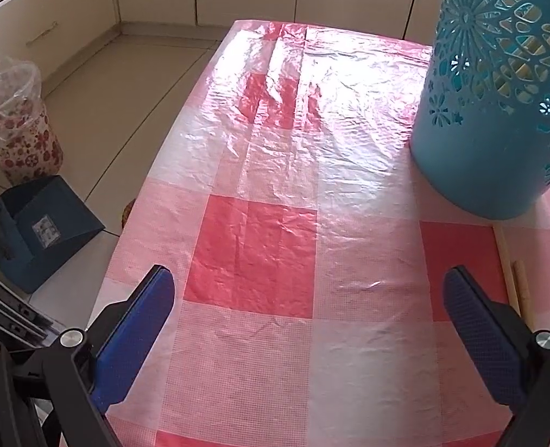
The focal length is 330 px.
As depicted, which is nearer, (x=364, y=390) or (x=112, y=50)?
(x=364, y=390)

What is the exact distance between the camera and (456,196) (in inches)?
6.67

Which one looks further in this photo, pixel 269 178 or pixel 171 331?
pixel 269 178

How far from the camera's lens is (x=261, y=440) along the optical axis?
0.348ft

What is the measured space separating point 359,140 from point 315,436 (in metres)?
0.17

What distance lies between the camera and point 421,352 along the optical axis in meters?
0.13

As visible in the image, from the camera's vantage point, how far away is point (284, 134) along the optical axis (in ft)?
0.64

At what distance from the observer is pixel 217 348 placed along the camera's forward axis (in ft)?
0.41

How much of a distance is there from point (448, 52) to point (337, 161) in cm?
8.7

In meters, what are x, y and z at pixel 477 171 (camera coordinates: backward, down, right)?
(-0.149, -0.024, 0.104)

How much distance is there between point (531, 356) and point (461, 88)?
0.402ft

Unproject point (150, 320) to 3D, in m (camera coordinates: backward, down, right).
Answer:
(-0.097, 0.031, -0.039)

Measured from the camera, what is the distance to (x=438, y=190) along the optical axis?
0.18 meters

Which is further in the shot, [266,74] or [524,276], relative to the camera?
[266,74]

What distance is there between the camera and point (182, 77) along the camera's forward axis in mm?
968

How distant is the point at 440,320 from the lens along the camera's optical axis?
13.6 centimetres

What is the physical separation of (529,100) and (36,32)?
117.7 cm
